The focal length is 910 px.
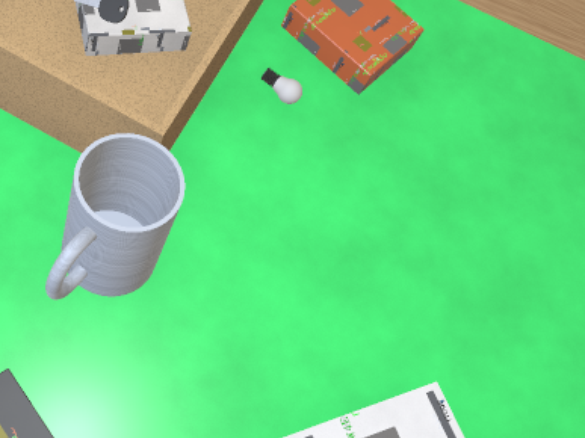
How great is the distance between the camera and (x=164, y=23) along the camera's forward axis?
70.3cm

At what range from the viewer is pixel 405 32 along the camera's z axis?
77.2 cm

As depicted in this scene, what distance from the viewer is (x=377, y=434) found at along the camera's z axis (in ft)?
2.033

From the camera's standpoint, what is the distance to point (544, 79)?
2.732 ft

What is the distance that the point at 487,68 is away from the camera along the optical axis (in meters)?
0.819

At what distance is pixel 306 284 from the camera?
0.672 m
